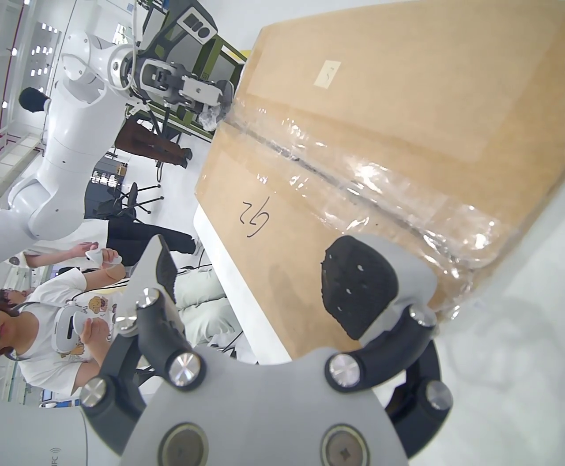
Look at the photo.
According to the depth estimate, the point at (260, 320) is 41.6 cm from the camera.
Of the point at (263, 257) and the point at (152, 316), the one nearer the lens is the point at (152, 316).
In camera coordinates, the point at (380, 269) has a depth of 7.5 cm.
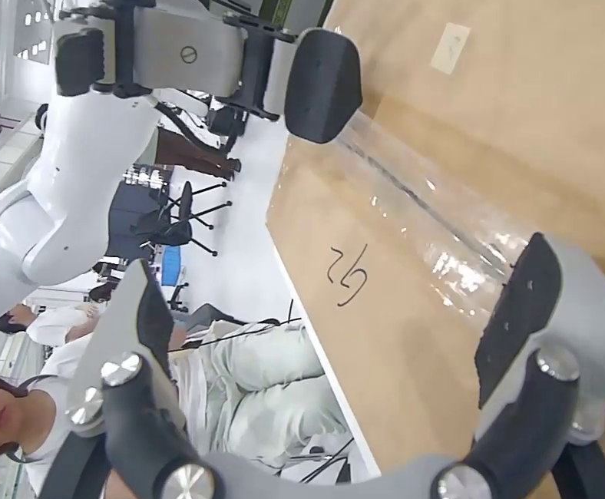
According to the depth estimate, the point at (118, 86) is 19.0 cm from the camera.
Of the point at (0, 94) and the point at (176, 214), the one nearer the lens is the point at (176, 214).
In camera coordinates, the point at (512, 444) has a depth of 5.8 cm.
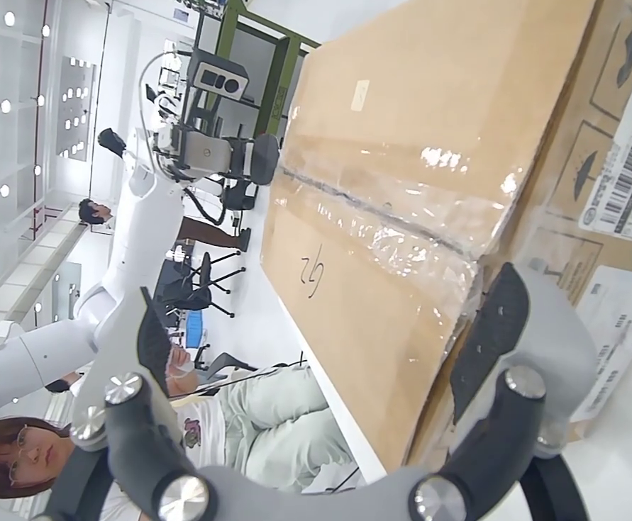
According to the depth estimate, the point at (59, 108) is 563.3 cm from the camera.
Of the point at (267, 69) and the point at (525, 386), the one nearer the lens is the point at (525, 386).
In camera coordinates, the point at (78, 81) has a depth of 563.1 cm.
